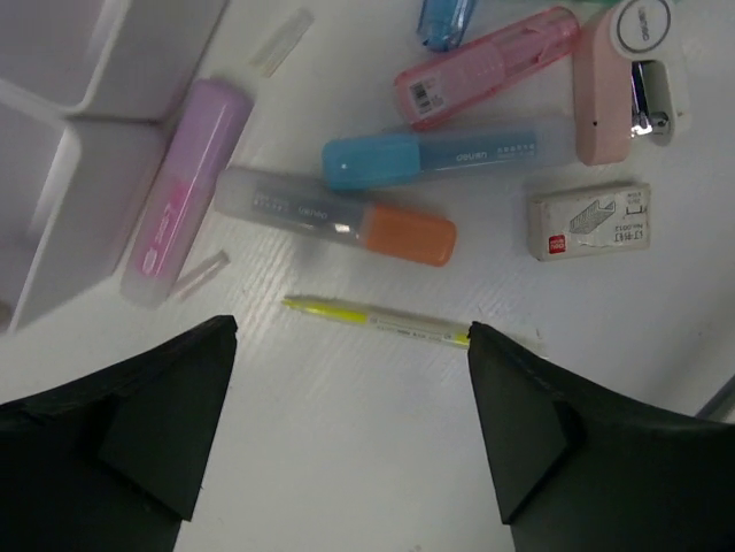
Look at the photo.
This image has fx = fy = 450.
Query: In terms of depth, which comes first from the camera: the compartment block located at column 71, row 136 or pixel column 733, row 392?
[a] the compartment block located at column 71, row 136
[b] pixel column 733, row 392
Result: [a]
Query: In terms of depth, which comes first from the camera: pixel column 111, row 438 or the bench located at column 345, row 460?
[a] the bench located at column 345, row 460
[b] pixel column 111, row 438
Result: [b]
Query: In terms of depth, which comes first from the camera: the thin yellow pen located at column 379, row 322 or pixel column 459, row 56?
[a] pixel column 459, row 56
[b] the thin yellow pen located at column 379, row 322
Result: [a]
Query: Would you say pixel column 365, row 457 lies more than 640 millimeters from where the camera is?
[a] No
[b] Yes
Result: [a]
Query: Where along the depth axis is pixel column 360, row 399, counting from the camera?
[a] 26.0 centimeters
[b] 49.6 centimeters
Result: [a]
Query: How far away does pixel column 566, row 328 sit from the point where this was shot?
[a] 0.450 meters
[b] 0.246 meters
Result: [b]
